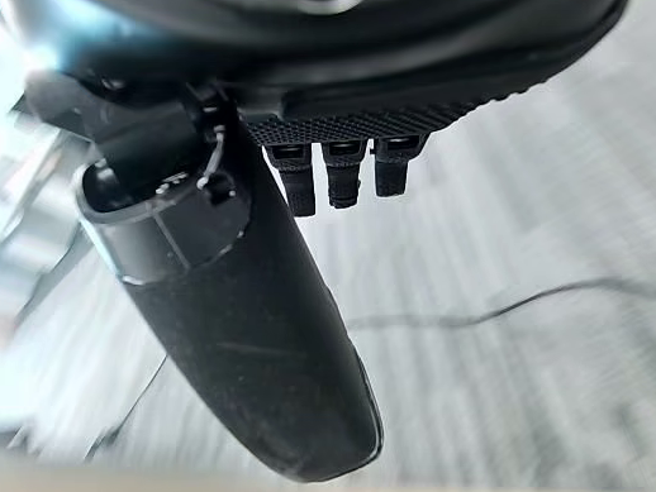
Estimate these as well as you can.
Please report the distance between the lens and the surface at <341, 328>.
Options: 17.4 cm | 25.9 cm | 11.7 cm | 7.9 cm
7.9 cm
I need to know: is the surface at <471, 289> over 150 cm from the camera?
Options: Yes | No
No
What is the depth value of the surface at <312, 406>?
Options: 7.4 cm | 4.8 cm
7.4 cm
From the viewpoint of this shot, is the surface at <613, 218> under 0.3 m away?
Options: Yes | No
No
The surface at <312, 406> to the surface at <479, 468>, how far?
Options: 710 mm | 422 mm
710 mm
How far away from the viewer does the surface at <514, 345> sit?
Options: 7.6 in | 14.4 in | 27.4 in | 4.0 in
27.4 in
